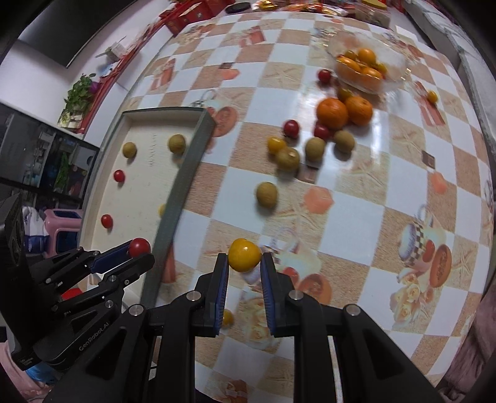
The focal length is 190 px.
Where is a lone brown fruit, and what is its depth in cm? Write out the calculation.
Position in the image: (266, 194)
Endpoints: (266, 182), (266, 207)
Size in the image = 207 - 182 = 25 px
Physical size ≈ 2.6 cm
Distance = focal length × physical size / size in the image = 190 × 2.6 / 25 = 19.8 cm
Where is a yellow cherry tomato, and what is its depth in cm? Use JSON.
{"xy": [244, 254], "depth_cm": 11.3}
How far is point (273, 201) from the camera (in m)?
0.190
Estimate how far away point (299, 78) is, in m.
0.220
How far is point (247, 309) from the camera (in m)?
0.196
